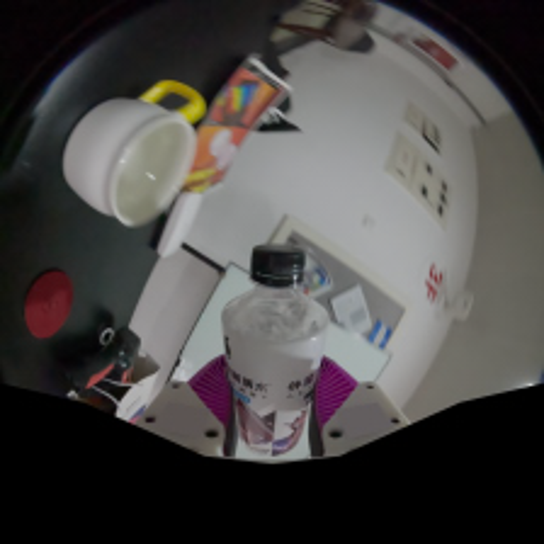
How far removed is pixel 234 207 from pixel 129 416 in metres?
1.089

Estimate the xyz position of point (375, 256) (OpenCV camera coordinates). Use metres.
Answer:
(0.650, -0.096, 1.234)

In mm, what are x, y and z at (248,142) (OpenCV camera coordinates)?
(-144, -793, 1126)

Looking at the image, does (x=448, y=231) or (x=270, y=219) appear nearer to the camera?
(x=270, y=219)

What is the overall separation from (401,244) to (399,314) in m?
0.484

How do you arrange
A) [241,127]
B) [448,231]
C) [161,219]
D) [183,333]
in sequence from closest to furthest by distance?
[161,219]
[241,127]
[183,333]
[448,231]

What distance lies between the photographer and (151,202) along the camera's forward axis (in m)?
0.139

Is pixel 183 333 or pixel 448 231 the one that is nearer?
pixel 183 333

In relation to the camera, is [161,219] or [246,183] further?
[246,183]

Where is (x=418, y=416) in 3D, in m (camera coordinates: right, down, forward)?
(1.308, 1.296, 1.160)

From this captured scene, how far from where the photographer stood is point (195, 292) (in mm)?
1112

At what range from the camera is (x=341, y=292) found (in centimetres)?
119.4

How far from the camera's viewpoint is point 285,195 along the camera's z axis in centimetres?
116.5

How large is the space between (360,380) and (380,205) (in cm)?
106.7

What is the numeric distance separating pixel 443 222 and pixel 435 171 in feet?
1.588

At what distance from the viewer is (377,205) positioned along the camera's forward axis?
48.27 inches

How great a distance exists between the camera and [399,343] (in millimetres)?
1276

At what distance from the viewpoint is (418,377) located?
4.358 feet

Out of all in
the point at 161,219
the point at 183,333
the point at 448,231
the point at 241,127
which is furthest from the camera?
the point at 448,231

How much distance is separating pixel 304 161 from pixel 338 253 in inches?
23.62

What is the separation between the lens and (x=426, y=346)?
4.327 feet

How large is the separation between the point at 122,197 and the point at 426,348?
1.959 meters

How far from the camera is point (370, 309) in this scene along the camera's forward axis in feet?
3.995
